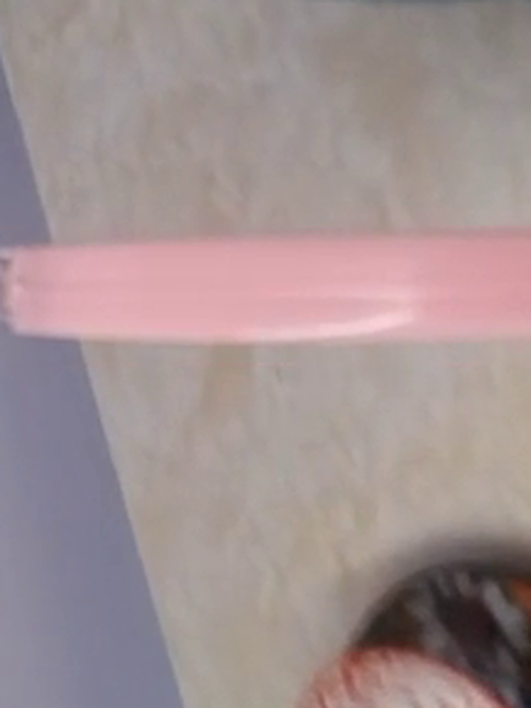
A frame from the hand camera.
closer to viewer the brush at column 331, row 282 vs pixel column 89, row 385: The brush at column 331, row 282
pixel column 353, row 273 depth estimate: 0.105 m
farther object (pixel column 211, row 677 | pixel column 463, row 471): Pixel column 211, row 677
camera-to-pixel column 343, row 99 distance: 0.441 m
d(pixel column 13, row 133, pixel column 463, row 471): 0.367 m
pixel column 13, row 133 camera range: 0.670 m
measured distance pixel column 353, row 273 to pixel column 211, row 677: 0.437 m
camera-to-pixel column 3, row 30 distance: 0.623 m
